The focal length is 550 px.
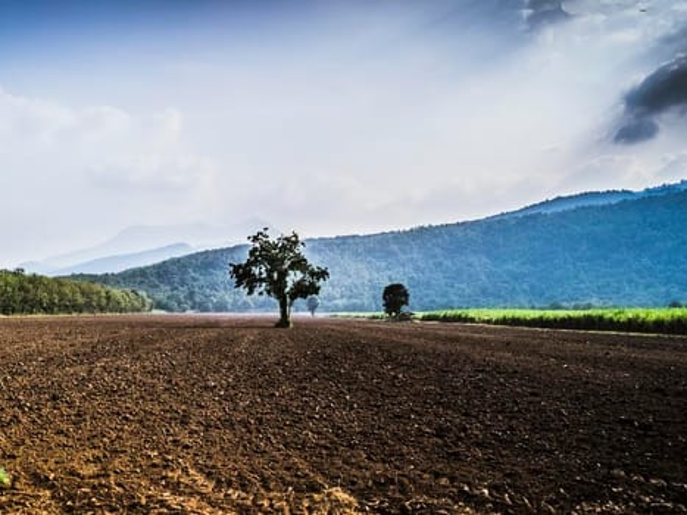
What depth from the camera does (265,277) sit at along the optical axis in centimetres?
4309

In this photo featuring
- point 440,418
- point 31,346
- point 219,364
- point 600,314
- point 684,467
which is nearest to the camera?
point 684,467

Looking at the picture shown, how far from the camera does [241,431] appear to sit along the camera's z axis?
28.8 feet

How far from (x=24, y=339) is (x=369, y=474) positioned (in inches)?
1011

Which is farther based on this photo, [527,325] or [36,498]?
[527,325]

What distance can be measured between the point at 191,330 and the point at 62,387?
29.8 m

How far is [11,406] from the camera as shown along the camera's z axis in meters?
9.84

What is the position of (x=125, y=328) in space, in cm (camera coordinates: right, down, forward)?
(-1701, 555, 4090)

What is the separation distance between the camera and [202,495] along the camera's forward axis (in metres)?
5.87

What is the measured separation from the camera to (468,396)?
12.5m

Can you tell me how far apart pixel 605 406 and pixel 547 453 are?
13.9ft

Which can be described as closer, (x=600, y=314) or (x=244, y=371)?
(x=244, y=371)

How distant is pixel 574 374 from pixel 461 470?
1074 cm

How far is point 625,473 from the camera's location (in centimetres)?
717

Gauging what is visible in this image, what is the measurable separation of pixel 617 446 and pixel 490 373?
8496 millimetres

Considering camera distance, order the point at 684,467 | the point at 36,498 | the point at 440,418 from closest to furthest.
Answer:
the point at 36,498 → the point at 684,467 → the point at 440,418

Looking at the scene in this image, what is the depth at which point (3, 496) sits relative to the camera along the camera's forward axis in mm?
5520

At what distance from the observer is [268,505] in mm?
5671

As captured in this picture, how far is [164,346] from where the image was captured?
2439cm

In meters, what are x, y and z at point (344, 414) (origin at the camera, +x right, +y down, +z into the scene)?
(-0.02, 2.94, 10.34)

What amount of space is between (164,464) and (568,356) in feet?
62.0

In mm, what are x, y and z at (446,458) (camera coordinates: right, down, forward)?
(1352, 2722, 7622)

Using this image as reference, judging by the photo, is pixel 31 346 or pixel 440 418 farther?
pixel 31 346
